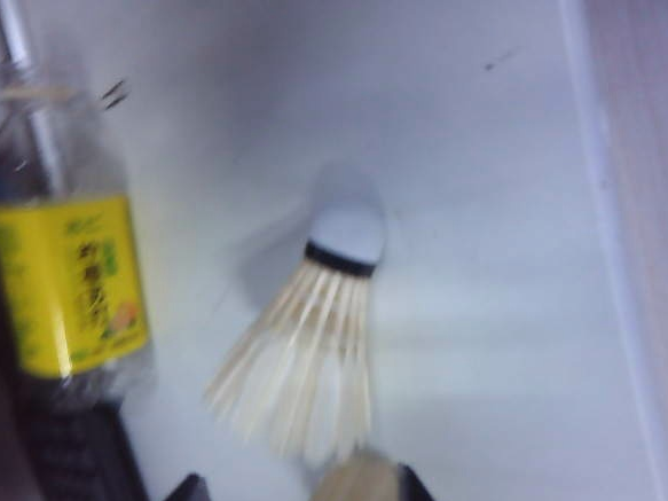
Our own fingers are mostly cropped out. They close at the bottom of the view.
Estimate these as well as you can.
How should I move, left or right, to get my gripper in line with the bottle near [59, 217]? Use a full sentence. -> Aligning the TCP with the bottle near [59, 217] requires a shift to the left.
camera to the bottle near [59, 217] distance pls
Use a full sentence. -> The depth of the bottle near [59, 217] is 24.9 cm.
